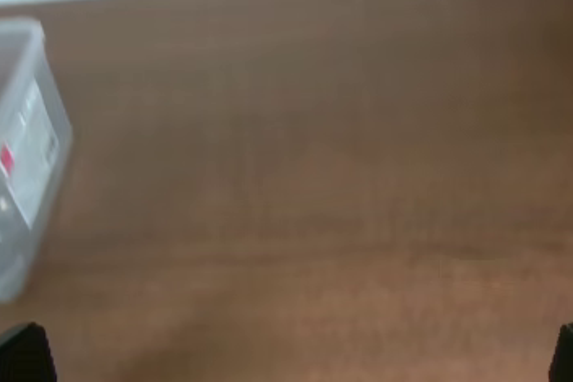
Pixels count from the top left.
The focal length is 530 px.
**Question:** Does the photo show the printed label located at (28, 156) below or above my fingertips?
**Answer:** Above.

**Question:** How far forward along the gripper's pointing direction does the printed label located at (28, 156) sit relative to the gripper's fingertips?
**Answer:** 23.1 centimeters.

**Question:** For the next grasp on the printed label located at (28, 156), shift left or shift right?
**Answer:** Left.

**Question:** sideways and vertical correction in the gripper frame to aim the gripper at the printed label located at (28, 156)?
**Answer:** Left 17.2 centimeters, then down 6.8 centimeters.

